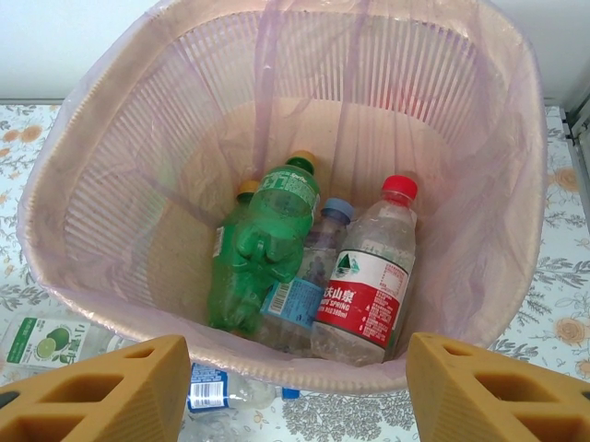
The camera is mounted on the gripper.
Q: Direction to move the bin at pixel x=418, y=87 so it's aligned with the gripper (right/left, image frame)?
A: Left.
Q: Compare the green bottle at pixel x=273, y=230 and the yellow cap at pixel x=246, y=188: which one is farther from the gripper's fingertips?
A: The yellow cap.
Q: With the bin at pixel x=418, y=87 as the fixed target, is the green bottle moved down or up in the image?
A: Up.
